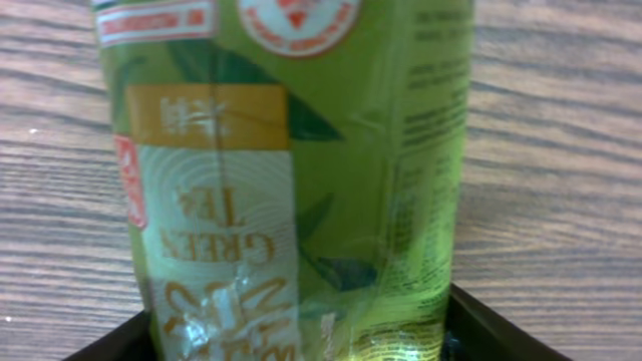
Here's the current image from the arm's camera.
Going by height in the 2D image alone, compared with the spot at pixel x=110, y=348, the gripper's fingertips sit higher.
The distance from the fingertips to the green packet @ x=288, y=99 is 6.2 cm.
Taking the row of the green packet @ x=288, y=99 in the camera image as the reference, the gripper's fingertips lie below it.
